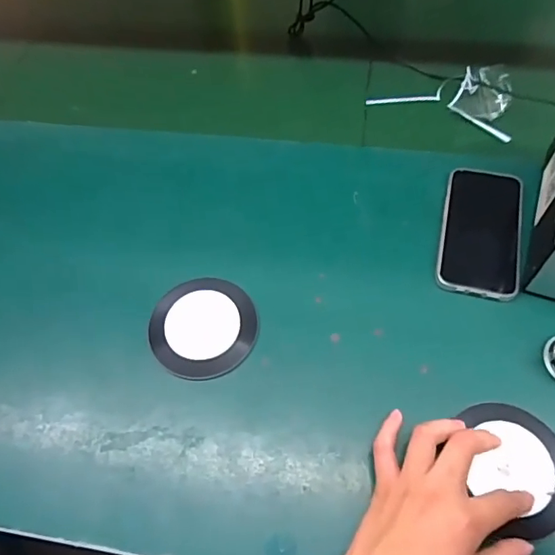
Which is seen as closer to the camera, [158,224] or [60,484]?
[60,484]

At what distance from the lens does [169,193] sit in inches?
22.67

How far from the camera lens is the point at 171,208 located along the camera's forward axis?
1.854ft

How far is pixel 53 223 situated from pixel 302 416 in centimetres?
34.1

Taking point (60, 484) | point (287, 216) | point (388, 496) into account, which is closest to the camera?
point (388, 496)

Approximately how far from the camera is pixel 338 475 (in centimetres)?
39.3

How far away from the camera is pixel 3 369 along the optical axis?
454 millimetres

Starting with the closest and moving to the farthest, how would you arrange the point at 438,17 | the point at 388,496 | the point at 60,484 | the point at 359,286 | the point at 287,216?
the point at 388,496 < the point at 60,484 < the point at 359,286 < the point at 287,216 < the point at 438,17

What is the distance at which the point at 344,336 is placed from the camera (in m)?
0.455

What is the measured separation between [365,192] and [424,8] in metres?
0.562

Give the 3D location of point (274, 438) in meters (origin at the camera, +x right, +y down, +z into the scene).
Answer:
(-0.003, 0.135, 0.412)

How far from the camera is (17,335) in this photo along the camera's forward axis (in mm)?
467

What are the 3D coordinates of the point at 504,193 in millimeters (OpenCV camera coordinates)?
(235, -86, 509)

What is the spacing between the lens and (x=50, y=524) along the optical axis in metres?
0.385

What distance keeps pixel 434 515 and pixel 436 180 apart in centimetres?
34.0

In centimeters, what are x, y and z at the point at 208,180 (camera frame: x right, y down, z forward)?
(-8.2, -11.5, 58.5)

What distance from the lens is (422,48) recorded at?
3.099 feet

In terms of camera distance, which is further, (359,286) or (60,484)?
(359,286)

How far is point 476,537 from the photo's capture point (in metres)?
0.313

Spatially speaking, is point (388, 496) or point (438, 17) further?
point (438, 17)

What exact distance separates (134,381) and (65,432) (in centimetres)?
6.9

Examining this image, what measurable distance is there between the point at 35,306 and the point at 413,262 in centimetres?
37.4

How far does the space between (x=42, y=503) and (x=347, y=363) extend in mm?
275
